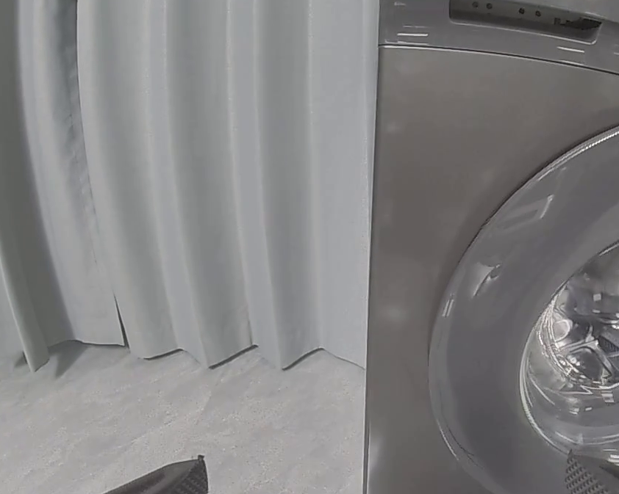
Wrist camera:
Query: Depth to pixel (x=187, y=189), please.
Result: approximately 0.871 m
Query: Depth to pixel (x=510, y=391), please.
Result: approximately 0.334 m
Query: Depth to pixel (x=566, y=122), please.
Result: approximately 0.254 m
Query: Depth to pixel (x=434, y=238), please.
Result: approximately 0.314 m
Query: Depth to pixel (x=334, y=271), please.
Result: approximately 0.923 m
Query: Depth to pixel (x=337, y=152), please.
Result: approximately 0.818 m
